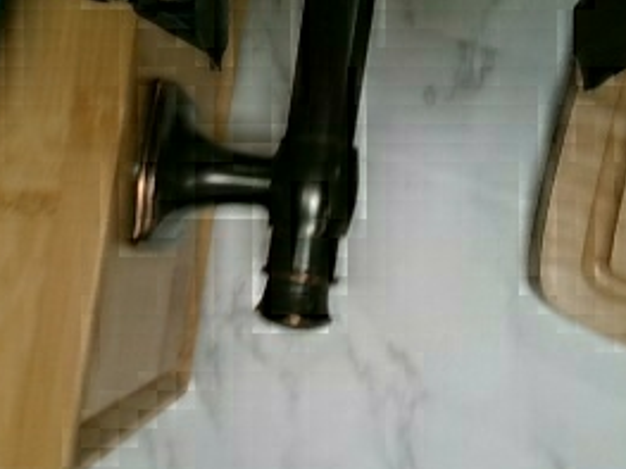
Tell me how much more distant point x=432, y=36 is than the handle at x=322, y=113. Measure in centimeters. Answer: 9.0 cm
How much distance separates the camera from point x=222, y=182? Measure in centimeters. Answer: 22.2 cm
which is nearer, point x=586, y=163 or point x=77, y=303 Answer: point x=77, y=303
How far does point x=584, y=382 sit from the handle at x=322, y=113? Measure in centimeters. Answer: 16.5 cm
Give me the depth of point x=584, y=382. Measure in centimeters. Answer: 30.4 cm
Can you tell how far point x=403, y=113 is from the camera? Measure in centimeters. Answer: 31.0 cm
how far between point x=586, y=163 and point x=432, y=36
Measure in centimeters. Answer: 8.0 cm
